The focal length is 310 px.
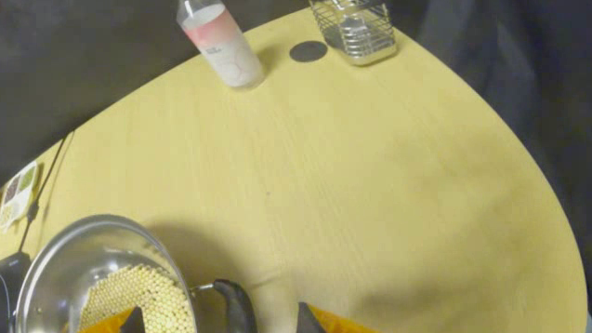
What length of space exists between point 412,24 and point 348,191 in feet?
1.664

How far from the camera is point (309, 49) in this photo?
39.8cm

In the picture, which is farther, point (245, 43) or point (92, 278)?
point (245, 43)

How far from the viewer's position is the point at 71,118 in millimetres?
472

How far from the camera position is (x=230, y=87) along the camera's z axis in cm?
38.6

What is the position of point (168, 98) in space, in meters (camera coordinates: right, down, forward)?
(-0.198, -0.130, 0.438)

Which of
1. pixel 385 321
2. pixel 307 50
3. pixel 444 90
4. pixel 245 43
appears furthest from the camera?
pixel 307 50

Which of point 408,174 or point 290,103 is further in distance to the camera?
point 290,103

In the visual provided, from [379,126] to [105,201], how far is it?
0.372 metres

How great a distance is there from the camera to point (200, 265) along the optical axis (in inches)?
10.42

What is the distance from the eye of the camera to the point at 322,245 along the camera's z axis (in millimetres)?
247

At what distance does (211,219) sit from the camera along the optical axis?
0.292 metres

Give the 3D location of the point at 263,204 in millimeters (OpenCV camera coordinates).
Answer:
(-31, 41, 285)

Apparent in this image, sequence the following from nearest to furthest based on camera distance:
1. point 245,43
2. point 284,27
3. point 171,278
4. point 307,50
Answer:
point 171,278 < point 245,43 < point 307,50 < point 284,27

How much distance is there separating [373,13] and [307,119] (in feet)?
0.542

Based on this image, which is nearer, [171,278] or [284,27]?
[171,278]

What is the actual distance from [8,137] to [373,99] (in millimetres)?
701

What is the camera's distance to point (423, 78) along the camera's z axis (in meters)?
0.314

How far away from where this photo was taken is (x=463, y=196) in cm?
23.3

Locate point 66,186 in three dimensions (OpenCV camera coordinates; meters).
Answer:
(-0.398, 0.033, 0.409)

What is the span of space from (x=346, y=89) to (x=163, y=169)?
9.94 inches

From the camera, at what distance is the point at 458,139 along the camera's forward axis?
262mm

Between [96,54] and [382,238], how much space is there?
0.513 m
